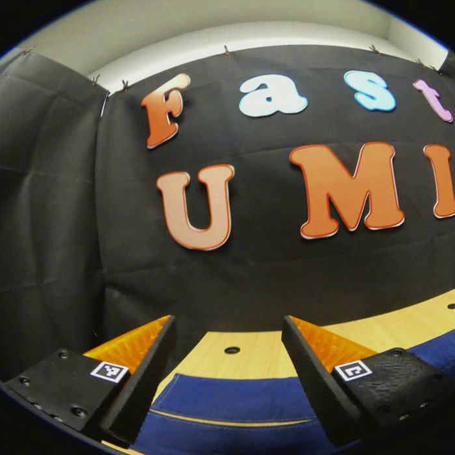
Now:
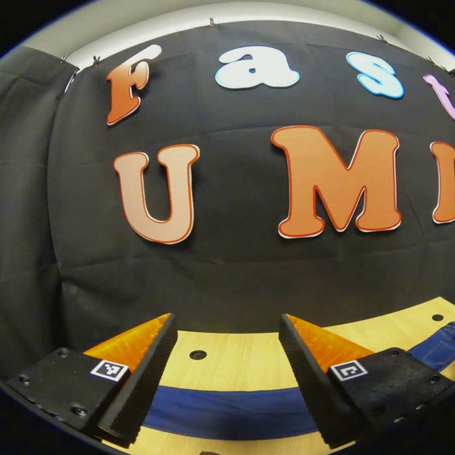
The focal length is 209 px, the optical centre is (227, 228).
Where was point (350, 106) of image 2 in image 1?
[350, 124]
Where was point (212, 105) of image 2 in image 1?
[239, 131]
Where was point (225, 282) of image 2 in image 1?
[256, 278]
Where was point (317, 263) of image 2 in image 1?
[333, 261]
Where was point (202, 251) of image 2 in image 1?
[235, 254]
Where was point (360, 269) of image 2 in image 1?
[374, 266]
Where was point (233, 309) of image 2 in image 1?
[263, 303]
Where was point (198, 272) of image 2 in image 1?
[234, 269]
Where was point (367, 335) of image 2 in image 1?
[386, 333]
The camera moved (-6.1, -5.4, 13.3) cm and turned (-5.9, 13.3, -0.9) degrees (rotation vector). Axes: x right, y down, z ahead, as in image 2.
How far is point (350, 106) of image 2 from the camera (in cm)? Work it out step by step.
Same point in image 1: (350, 124)
Lens distortion: too large to triangulate
Depth: about 43.2 cm
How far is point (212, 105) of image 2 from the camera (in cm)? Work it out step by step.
Same point in image 1: (239, 131)
Lens distortion: too large to triangulate
Depth: about 48.3 cm
